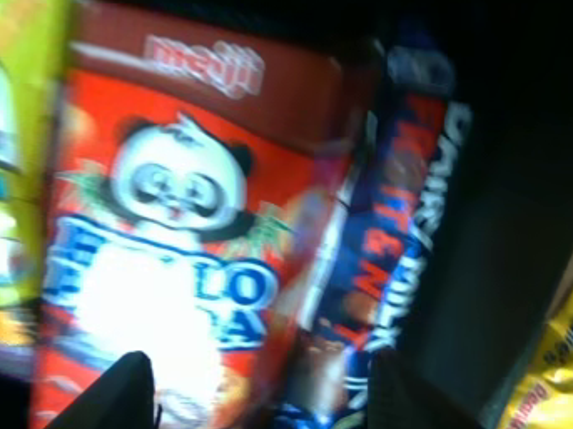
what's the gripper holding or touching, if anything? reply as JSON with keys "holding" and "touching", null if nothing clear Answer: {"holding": null, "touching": null}
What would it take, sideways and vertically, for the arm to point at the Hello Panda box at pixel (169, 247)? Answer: Left: 0.8 inches and up: 0.2 inches.
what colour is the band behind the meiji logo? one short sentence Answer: The band behind the meiji logo is brown.
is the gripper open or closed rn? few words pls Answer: Open
